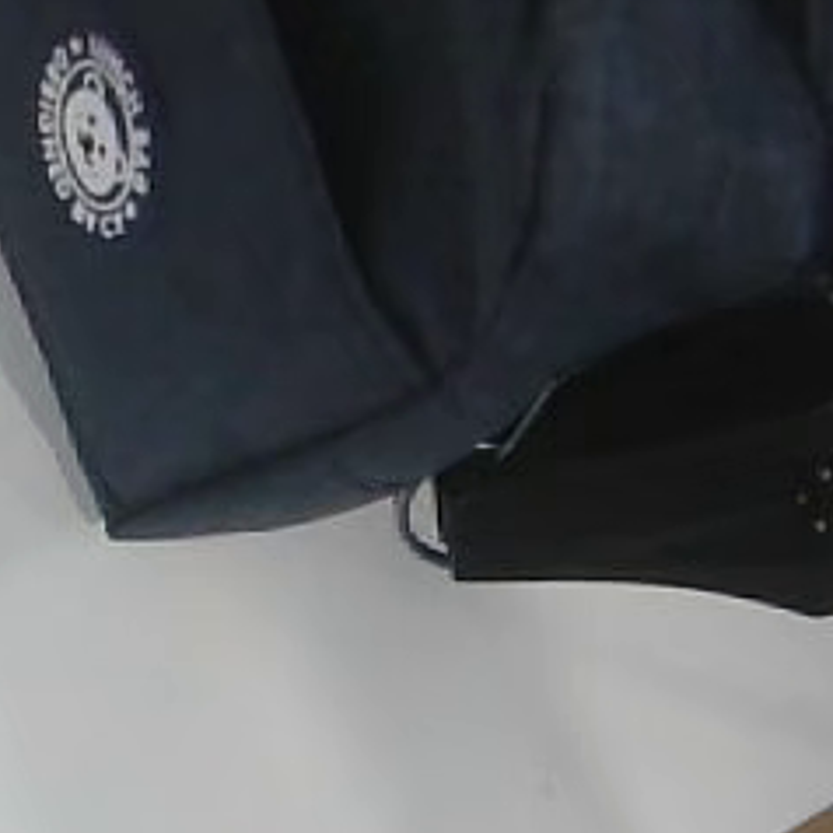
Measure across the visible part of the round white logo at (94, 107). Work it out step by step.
Real size ≈ 3.5 cm
Endpoints: (94, 33), (94, 236)
Size in pixels = 236 - 33 = 203 px
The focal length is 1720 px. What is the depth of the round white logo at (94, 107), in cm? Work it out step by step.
Distance = focal length * real size / size in pixels = 1720 * 3.5 / 203 = 29.7 cm
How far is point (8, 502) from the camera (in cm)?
34.4
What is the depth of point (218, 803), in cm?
35.4
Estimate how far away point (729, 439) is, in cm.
27.7
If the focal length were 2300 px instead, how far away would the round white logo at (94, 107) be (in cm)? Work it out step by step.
Distance = focal length * real size / size in pixels = 2300 * 3.5 / 203 = 39.7 cm
